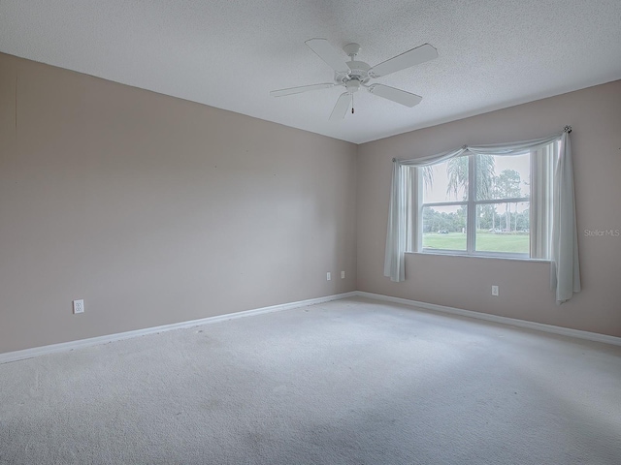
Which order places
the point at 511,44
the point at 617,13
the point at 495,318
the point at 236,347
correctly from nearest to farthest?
the point at 617,13, the point at 511,44, the point at 236,347, the point at 495,318

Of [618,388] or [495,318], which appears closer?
[618,388]

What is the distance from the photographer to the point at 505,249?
398 cm

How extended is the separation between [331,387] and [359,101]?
2.92m

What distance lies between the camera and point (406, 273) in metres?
4.89

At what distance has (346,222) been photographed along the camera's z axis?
545 centimetres

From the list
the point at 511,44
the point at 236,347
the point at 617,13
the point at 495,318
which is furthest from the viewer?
the point at 495,318

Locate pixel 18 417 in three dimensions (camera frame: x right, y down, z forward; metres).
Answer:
(-1.68, 1.07, 1.92)

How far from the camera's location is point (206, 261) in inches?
153

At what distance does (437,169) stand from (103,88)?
4.08 m

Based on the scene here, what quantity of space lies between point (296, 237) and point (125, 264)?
2209 mm

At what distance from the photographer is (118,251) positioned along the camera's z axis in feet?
10.8

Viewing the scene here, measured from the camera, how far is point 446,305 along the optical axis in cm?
446

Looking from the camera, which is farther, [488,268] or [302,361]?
[488,268]

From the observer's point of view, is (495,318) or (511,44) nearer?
(511,44)

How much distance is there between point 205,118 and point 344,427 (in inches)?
136

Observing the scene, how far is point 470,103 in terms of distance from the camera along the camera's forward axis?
379 cm

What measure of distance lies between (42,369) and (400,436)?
2.68 metres

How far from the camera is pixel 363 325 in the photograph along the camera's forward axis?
3805 mm

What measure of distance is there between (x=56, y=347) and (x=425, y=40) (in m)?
4.02

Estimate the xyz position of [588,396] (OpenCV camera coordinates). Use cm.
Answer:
(183, 108, 219)

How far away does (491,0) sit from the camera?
2.09 m

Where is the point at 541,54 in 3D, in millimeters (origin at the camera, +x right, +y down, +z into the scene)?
(1882, -1448, 2703)
